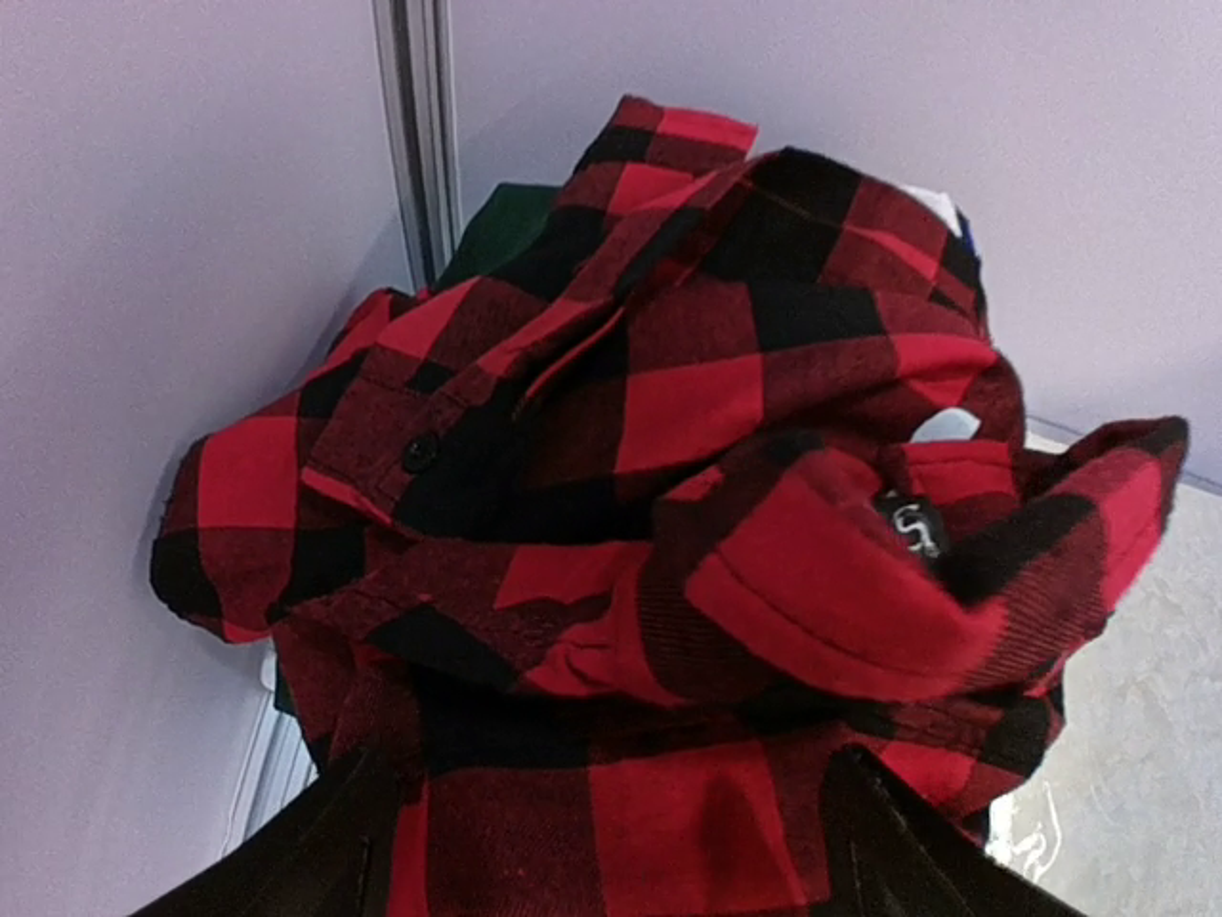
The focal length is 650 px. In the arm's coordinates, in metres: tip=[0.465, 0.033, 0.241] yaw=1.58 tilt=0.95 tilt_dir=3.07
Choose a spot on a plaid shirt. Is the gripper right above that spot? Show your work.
Plaid shirt: at (634, 631)
Where the gripper would land: (590, 784)
Offset right in the image ≈ 0.003 m
Offset up in the image ≈ 0.023 m
Image right, in the arm's axes = (cos(yaw), sin(yaw)) = (cos(1.58), sin(1.58)) = (-0.009, 1.000)
Image up, in the arm's axes = (-sin(yaw), cos(yaw)) = (-1.000, -0.009)
Move = offset right × image right + offset up × image up = 0.003 × (-0.009, 1.000) + 0.023 × (-1.000, -0.009) = (-0.023, 0.003) m
Target = tip + move = (0.465, 0.033) + (-0.023, 0.003) = (0.442, 0.036) m
Length of the move = √((-0.023)² + 0.003²) = 0.023 m
Lined up (within 0.02 m)? 0.023 ≥ 0.02, so no
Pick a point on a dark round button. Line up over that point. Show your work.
Dark round button: at (422, 449)
Where the gripper would land: (590, 784)
Offset right in the image ≈ -0.046 m
Offset up in the image ≈ 0.086 m
Image right, in the arm's axes = (cos(yaw), sin(yaw)) = (cos(1.58), sin(1.58)) = (-0.009, 1.000)
Image up, in the arm's axes = (-sin(yaw), cos(yaw)) = (-1.000, -0.009)
Move = offset right × image right + offset up × image up = -0.046 × (-0.009, 1.000) + 0.086 × (-1.000, -0.009) = (-0.086, -0.047) m
Target = tip + move = (0.465, 0.033) + (-0.086, -0.047) = (0.379, -0.014) m
Length of the move = √((-0.086)² + (-0.047)²) = 0.098 m
Lined up before the move (within 0.02 m)? 0.098 ≥ 0.02, so no
